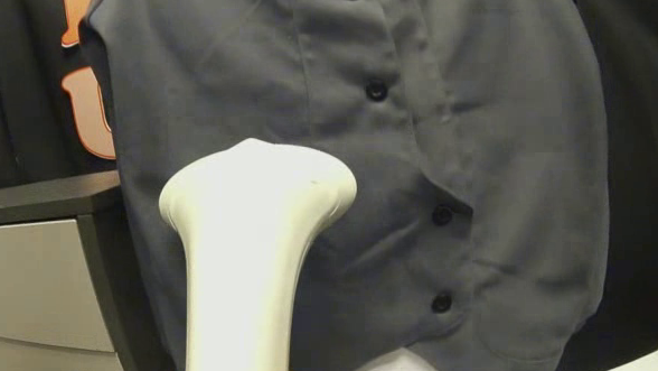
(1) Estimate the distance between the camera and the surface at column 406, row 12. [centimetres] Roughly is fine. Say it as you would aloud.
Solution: Twenty-seven centimetres
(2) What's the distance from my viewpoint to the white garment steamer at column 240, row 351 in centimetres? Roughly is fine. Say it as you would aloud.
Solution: Ten centimetres
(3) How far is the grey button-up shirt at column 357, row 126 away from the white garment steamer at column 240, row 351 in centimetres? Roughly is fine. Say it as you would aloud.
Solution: Twenty centimetres
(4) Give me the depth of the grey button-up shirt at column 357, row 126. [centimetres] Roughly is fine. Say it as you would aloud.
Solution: Twenty-seven centimetres
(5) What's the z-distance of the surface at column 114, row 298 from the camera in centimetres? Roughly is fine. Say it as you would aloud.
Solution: Twenty-six centimetres
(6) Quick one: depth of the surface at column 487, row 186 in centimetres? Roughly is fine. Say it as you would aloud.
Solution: Twenty-seven centimetres
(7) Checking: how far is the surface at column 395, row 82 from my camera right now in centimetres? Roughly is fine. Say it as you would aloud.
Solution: Twenty-seven centimetres
